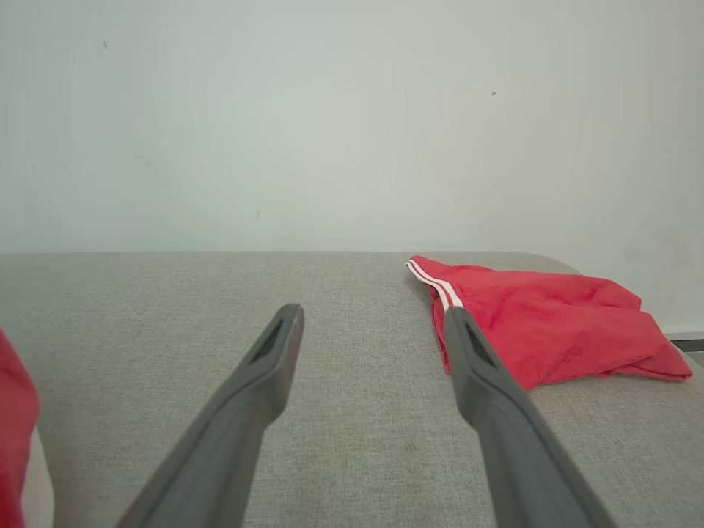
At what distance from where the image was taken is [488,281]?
1.025 feet

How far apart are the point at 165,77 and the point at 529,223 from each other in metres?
0.638

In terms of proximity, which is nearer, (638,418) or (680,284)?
(638,418)

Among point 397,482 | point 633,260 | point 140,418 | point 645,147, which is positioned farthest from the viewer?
point 633,260

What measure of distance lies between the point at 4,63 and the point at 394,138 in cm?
57.7

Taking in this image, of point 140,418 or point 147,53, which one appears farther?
point 147,53

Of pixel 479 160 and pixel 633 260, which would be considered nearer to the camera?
pixel 479 160

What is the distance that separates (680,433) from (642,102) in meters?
0.574

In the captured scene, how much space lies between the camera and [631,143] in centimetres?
59.2

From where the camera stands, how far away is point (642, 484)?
0.640ft

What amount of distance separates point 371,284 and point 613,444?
0.235 metres

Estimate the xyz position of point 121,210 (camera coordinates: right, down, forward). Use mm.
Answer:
(-381, -88, 619)

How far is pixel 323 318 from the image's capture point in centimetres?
31.4

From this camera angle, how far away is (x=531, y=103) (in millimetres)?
557

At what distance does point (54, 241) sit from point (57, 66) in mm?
285

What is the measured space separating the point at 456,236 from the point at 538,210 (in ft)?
0.515

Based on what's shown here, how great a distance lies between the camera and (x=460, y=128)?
1.870ft

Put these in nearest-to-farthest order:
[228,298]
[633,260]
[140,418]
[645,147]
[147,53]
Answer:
[140,418] < [228,298] < [147,53] < [645,147] < [633,260]

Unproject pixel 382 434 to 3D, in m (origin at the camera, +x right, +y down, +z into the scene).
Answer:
(0.018, 0.103, 0.217)

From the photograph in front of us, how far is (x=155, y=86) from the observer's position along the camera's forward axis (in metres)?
0.538

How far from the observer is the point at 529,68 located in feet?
1.755

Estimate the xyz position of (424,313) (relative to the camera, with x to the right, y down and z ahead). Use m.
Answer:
(0.067, 0.045, 0.328)

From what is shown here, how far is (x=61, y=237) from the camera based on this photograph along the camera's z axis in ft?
2.097
